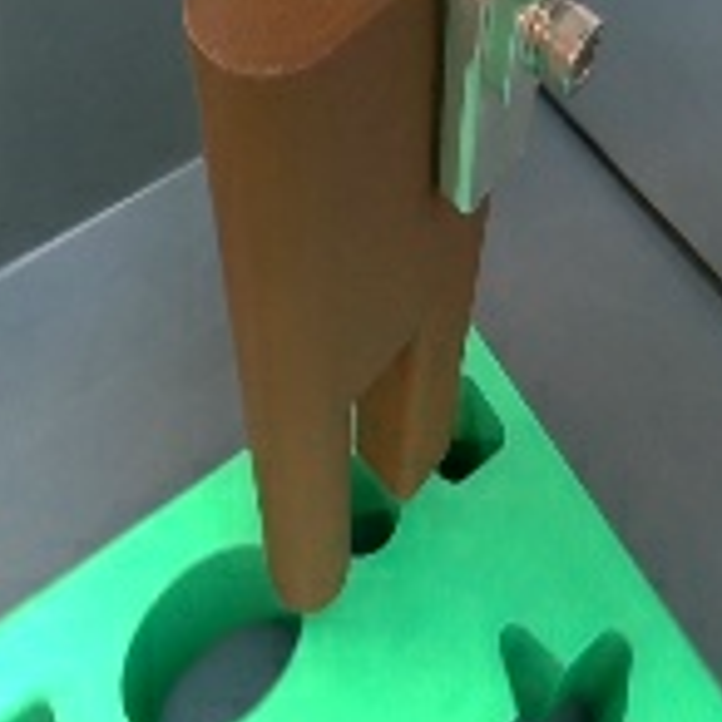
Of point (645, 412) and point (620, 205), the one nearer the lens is point (645, 412).
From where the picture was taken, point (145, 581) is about 239 mm away.
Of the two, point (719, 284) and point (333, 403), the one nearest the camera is point (333, 403).
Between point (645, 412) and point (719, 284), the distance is 67 mm.
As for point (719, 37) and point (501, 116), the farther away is point (719, 37).
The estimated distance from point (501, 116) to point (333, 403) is 54 mm.
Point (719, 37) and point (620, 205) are 73 mm apart.
